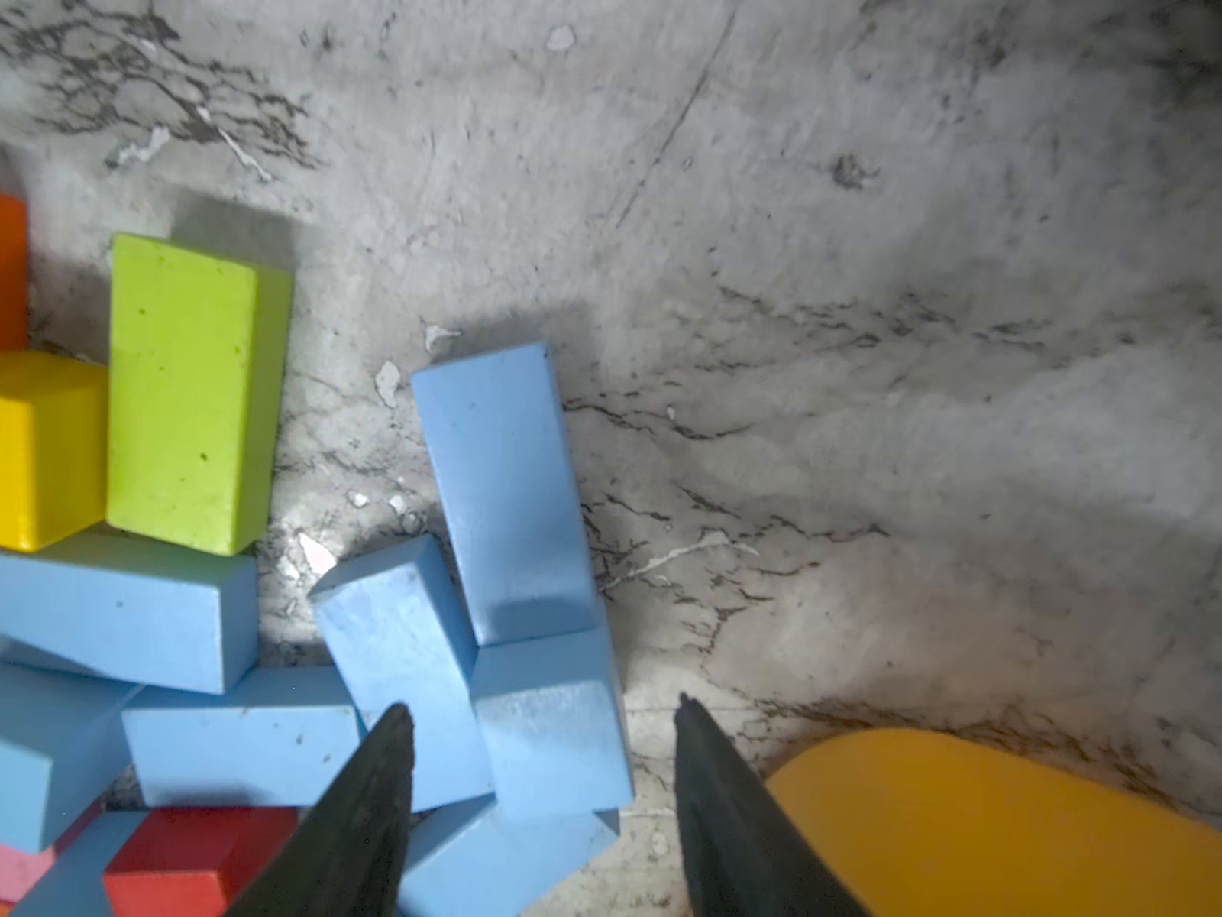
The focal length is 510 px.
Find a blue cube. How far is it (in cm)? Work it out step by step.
Pixel: (256, 746)
Edges: (239, 681), (245, 806)
Apparent size = √((245 − 239)² + (806 − 681)²) = 125 px
Actual size ≈ 3.1 cm
Distance from the camera = focal length × actual size ÷ apparent size = 510 × 3.1 ÷ 125 = 12.6 cm
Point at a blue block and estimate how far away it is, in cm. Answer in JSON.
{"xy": [17, 740], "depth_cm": 11.5}
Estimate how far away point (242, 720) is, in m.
0.127
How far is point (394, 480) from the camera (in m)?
0.127
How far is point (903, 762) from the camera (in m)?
0.116
